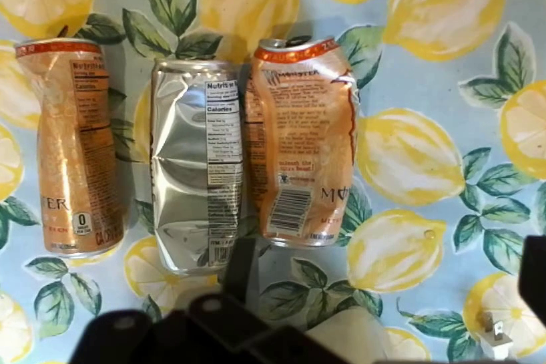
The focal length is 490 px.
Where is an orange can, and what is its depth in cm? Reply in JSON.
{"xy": [78, 143], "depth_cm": 34.0}
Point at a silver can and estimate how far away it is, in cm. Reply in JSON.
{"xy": [195, 165], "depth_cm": 34.6}
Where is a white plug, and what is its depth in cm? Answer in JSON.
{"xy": [495, 342], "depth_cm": 39.1}
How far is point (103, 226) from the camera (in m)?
0.366
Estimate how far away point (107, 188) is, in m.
0.370
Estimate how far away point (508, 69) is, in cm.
35.3
